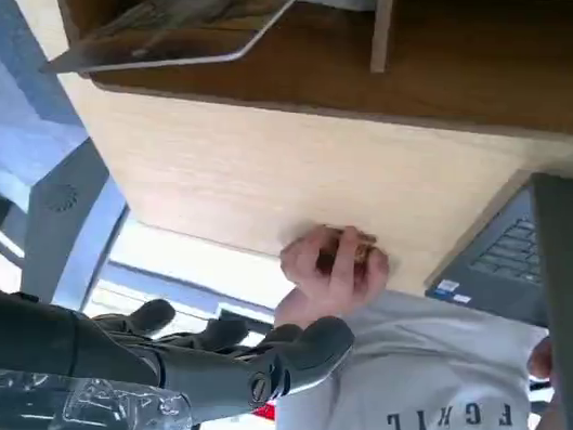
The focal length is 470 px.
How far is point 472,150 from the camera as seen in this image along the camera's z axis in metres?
0.350

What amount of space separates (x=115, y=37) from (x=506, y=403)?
0.871 m

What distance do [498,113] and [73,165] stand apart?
1.386 m

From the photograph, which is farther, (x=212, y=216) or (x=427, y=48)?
(x=212, y=216)

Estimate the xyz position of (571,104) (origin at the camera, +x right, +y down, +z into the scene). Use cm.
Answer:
(7.2, -2.8, 13.1)

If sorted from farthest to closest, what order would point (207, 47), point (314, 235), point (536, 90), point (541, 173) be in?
point (314, 235) > point (541, 173) > point (536, 90) > point (207, 47)

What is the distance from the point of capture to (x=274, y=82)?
0.472ft

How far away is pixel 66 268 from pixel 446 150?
43.47 inches

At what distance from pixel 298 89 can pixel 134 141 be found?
0.346 meters

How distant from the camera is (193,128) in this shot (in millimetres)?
405

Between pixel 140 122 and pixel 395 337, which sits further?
pixel 395 337

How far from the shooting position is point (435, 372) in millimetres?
802

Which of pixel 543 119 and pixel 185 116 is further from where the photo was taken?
pixel 185 116

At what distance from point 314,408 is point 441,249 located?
42.3 centimetres

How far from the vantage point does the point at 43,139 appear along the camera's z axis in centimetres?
206.9

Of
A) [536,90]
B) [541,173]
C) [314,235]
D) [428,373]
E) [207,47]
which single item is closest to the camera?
[207,47]

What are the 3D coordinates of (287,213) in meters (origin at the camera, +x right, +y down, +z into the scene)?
(-0.001, -0.001, 0.511)

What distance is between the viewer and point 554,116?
0.424 feet

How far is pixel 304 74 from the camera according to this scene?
0.474 ft

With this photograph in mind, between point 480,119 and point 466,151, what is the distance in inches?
9.21

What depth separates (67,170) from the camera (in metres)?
1.316

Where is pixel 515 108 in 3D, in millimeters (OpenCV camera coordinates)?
(59, -28, 132)

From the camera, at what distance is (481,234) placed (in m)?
0.429
